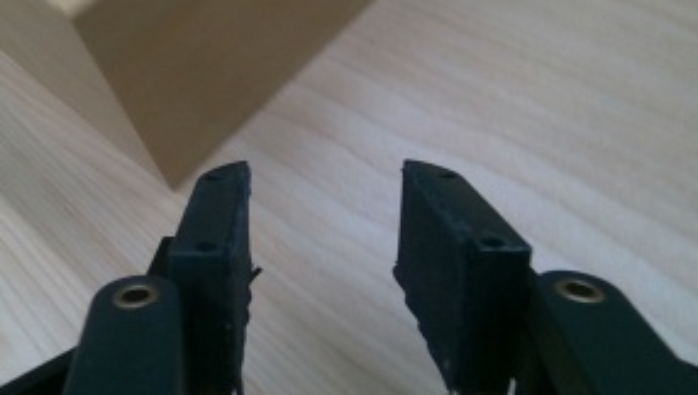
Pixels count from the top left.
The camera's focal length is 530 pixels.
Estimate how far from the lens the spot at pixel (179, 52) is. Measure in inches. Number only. 4.9
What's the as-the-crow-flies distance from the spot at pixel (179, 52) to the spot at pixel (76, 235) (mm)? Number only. 67
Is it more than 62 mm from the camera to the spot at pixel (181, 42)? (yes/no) Yes.
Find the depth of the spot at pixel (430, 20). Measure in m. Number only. 0.191
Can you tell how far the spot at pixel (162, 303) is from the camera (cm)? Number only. 6.4
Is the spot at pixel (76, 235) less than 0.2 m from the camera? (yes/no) Yes.
